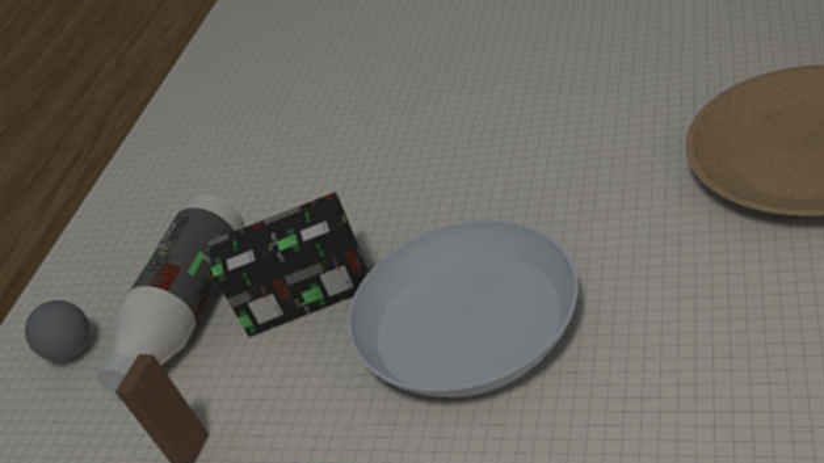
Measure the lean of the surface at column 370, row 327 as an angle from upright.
about 35 degrees
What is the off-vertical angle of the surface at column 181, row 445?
about 0 degrees
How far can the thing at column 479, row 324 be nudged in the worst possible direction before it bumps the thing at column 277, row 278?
about 0.7 cm
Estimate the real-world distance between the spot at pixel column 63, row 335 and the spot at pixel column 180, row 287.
about 9.1 cm
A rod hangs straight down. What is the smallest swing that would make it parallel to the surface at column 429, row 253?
about 32 degrees
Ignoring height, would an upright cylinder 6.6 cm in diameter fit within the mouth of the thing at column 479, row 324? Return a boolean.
true
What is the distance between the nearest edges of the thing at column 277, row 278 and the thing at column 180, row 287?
about 1.5 cm
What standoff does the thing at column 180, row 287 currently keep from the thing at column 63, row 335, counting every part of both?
about 3.5 cm
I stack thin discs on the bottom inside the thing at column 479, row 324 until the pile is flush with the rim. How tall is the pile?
about 2.0 cm
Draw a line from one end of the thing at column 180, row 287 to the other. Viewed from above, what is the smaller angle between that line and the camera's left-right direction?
about 75 degrees
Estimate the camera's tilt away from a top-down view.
about 51 degrees
